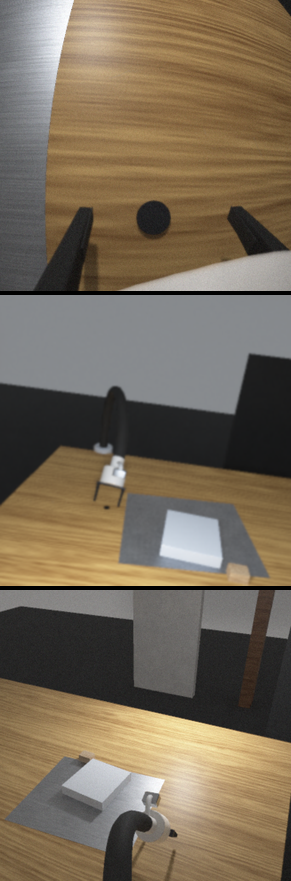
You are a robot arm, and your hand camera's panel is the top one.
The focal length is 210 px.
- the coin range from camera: 11.5 centimeters
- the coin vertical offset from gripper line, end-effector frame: 0.9 centimeters down
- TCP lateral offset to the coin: 0.5 centimeters left
